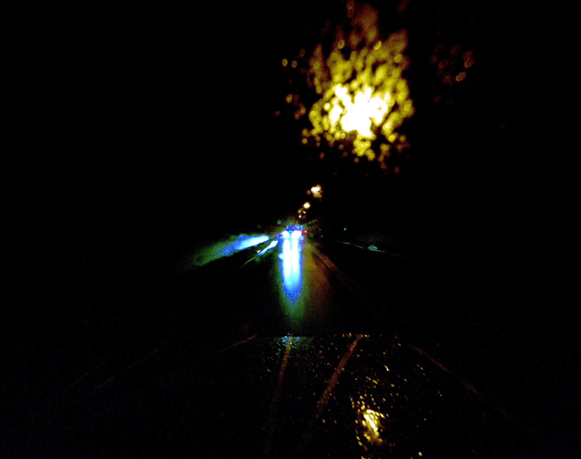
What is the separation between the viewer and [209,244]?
8816mm

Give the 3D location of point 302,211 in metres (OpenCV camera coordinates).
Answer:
(2.11, -3.81, 38.67)

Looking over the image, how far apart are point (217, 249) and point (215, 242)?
0.44 metres

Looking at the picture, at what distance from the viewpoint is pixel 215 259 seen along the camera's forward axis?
30.0 feet

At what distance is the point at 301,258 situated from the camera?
11483mm

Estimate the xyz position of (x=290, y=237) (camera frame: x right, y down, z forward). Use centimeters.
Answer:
(-22, 97, 3454)

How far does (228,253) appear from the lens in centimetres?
1094

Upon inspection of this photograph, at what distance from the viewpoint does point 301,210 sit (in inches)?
1442

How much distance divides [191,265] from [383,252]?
33.8ft

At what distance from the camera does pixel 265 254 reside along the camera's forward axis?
14.1m

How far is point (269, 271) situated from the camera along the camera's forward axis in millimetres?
8295

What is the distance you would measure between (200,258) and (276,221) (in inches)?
1373

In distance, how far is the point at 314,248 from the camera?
16.8m

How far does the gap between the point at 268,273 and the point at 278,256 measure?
4.78m

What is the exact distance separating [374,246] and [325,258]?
6.21 m

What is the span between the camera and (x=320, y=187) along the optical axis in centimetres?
1659

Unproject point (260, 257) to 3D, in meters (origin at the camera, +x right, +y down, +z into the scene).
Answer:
(-1.87, 1.58, 12.37)
